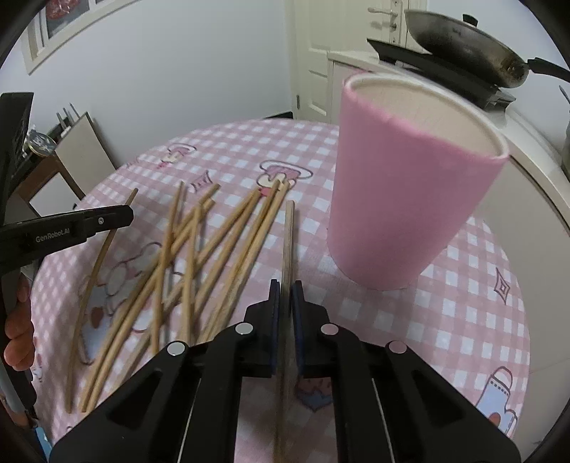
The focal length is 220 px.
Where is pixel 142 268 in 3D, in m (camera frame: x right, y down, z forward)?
(-0.116, 0.029, 0.153)

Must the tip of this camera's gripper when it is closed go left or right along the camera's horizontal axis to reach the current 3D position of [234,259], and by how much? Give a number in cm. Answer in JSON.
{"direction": "left", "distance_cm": 3.6}

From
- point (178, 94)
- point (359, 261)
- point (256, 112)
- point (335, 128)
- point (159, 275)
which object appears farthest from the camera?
point (256, 112)

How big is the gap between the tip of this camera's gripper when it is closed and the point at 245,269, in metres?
0.034

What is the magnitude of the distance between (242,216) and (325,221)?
0.064 meters

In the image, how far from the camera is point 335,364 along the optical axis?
0.064 m

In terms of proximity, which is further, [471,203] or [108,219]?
[108,219]

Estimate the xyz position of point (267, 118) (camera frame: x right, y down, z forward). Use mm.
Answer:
(-124, -869, 1511)

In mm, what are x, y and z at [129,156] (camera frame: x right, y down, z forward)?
(-1056, -526, 1179)

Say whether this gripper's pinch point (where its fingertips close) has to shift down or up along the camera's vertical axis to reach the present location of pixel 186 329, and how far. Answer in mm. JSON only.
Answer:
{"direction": "down", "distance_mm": 24}

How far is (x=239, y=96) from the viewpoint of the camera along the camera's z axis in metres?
1.284

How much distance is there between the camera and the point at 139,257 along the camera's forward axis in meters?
0.159

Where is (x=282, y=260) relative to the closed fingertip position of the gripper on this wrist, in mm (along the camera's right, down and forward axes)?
(-2, -17, 21)

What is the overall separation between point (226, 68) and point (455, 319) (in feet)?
5.081

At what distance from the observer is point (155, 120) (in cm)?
111.1

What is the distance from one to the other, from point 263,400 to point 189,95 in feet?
4.990

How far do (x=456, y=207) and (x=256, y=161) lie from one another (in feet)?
0.630

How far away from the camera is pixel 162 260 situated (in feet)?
0.492

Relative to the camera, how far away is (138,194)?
208mm

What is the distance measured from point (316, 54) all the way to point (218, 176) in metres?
1.260

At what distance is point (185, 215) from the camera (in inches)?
7.18

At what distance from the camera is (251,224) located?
170mm

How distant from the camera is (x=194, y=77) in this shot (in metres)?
1.034

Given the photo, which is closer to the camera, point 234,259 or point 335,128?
point 234,259

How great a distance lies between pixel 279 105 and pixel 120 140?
3.853 ft

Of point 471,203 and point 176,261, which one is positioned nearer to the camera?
point 471,203

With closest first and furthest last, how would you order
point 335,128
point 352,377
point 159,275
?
1. point 352,377
2. point 159,275
3. point 335,128
